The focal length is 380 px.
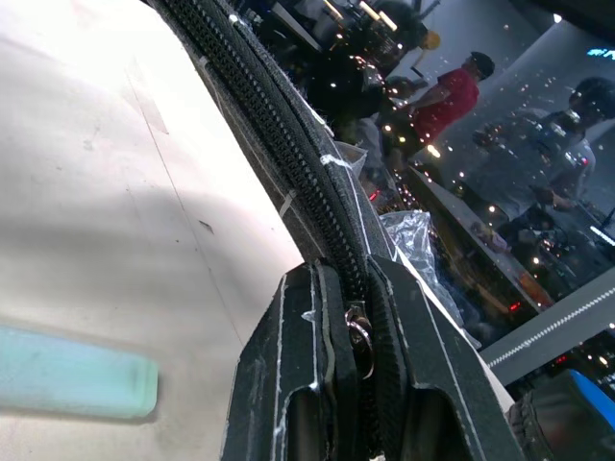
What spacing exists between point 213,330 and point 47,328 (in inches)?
3.38

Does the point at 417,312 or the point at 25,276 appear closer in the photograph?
the point at 417,312

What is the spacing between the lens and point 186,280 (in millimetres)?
234

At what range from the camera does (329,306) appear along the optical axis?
0.073 meters

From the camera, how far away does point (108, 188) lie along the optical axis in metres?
0.245

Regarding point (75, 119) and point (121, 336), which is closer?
point (121, 336)

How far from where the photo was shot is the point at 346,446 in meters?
0.065

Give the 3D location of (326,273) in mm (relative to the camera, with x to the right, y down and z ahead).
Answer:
(5, 9, 84)

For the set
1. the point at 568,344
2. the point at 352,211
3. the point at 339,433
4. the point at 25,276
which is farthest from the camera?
the point at 568,344

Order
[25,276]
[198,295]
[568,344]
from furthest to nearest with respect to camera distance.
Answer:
[568,344] → [198,295] → [25,276]

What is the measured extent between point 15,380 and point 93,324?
0.138ft

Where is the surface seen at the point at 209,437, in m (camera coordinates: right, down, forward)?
(-0.043, 0.093, 0.171)

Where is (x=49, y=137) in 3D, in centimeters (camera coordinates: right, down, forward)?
(-16.6, -6.3, 24.2)

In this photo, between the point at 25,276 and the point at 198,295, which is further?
the point at 198,295

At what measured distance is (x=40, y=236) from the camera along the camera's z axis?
187 mm

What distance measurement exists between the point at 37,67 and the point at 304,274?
321 mm

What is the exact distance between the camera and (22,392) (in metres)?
0.132

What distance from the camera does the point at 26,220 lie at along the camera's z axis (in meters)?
0.188

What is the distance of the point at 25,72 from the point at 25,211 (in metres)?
0.148

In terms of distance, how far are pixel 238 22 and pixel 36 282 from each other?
152mm

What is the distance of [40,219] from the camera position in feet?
0.637

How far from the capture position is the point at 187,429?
0.548 feet

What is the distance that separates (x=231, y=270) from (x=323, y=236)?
19.4 cm
